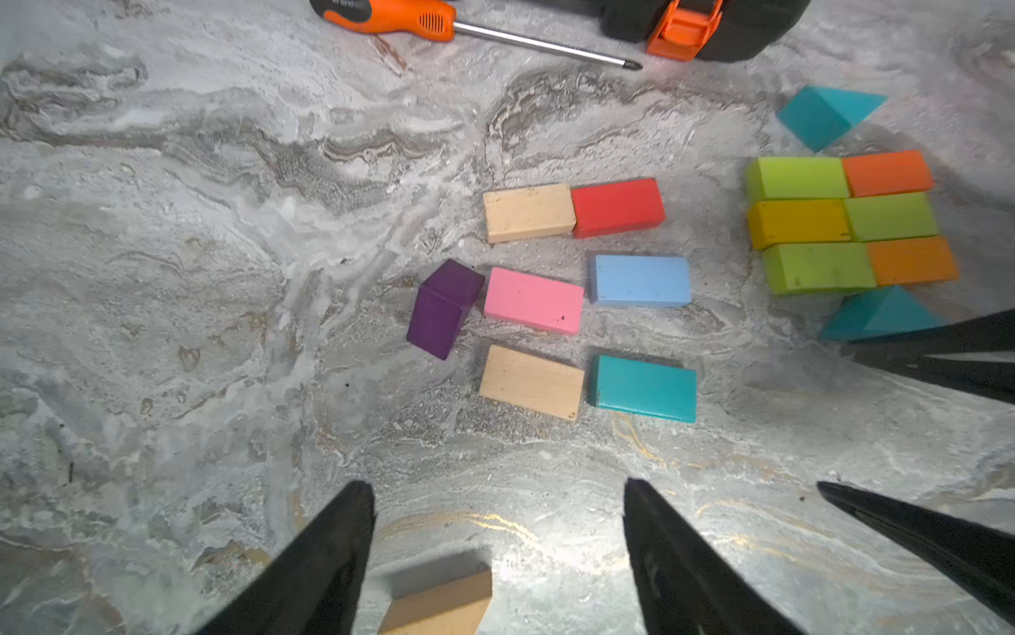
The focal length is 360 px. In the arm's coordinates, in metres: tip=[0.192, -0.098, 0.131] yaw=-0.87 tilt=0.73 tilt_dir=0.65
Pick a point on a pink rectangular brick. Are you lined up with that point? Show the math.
Pink rectangular brick: at (541, 302)
Spot straight below the gripper: (491, 445)
Error right in the image ≈ 0.031 m
Error up in the image ≈ 0.080 m
Image right, in the arm's axes = (cos(yaw), sin(yaw)) = (cos(-0.87), sin(-0.87)) = (0.645, -0.764)
Image up, in the arm's axes = (-sin(yaw), cos(yaw)) = (0.764, 0.645)
Move = error right · image right + error up · image up = 0.031 · (0.645, -0.764) + 0.080 · (0.764, 0.645) = (0.081, 0.028) m
New position = tip + move = (0.192, -0.098) + (0.081, 0.028) = (0.273, -0.070) m
Length of the move = √(0.081² + 0.028²) = 0.086 m
Lined up (within 0.02 m)? 0.086 ≥ 0.02, so no
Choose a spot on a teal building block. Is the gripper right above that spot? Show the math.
Teal building block: at (632, 387)
Spot straight below the gripper: (491, 445)
Error right in the image ≈ 0.085 m
Error up in the image ≈ 0.032 m
Image right, in the arm's axes = (cos(yaw), sin(yaw)) = (cos(-0.87), sin(-0.87)) = (0.645, -0.764)
Image up, in the arm's axes = (-sin(yaw), cos(yaw)) = (0.764, 0.645)
Move = error right · image right + error up · image up = 0.085 · (0.645, -0.764) + 0.032 · (0.764, 0.645) = (0.079, -0.044) m
New position = tip + move = (0.192, -0.098) + (0.079, -0.044) = (0.271, -0.142) m
Length of the move = √(0.079² + (-0.044)²) = 0.090 m
Lined up (within 0.02 m)? 0.090 ≥ 0.02, so no
